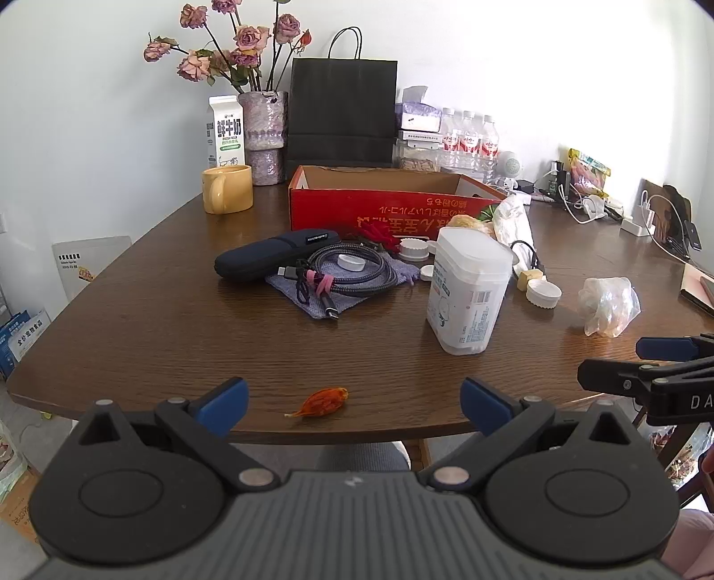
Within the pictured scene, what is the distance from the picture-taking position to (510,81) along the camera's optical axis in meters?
0.75

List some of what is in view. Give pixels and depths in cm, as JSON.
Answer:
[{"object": "brown table", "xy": [155, 321], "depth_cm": 26.7}, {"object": "dark case", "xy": [273, 259], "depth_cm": 32.1}, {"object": "red cardboard box", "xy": [384, 210], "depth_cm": 42.7}, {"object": "small orange wrapper", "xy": [318, 401], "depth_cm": 19.2}]

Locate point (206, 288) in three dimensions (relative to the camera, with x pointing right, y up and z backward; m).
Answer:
(-0.154, 0.010, -0.324)

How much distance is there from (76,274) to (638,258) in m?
1.72

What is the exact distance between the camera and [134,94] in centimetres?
68.2

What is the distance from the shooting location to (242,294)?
315mm

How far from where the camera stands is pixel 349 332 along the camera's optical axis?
271 mm

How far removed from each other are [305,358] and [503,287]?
0.15 m

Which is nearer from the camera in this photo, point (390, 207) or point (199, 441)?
point (199, 441)

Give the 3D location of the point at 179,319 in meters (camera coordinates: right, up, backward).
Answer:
(-0.160, -0.019, -0.274)

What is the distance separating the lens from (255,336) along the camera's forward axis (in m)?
0.26

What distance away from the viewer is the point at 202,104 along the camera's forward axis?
29.05 inches

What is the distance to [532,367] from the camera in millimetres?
236

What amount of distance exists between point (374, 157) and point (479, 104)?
37.8cm

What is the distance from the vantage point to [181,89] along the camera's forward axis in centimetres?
70.5

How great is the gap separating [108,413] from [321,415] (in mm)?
139

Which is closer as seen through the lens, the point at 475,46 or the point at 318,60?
the point at 318,60

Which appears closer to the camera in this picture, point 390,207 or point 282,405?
point 282,405
